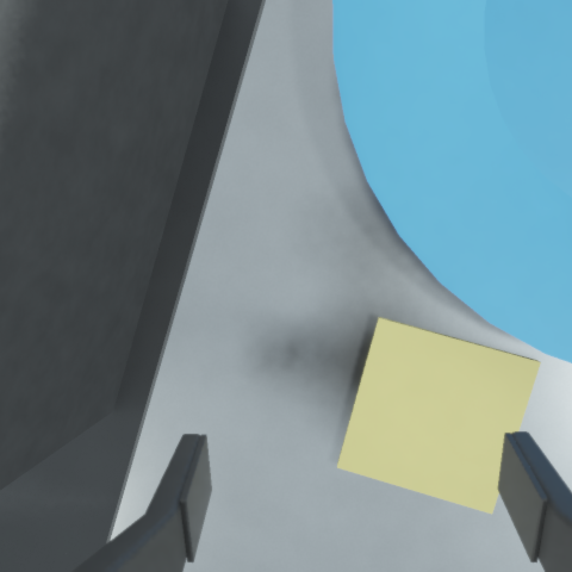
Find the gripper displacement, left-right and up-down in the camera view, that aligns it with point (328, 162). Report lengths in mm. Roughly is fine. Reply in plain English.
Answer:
I'd say 6 mm to the left and 73 mm up.
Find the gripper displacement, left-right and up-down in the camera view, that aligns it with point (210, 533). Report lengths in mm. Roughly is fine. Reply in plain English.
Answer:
I'd say 56 mm to the left and 80 mm down.
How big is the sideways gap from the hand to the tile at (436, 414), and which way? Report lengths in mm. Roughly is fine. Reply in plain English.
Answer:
Roughly 37 mm to the right for the tile at (436, 414).
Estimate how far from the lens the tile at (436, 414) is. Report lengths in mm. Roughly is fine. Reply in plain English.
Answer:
I'd estimate 212 mm.
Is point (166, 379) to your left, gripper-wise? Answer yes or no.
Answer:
Yes
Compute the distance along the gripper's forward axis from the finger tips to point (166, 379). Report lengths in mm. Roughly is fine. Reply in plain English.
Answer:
71 mm or so.
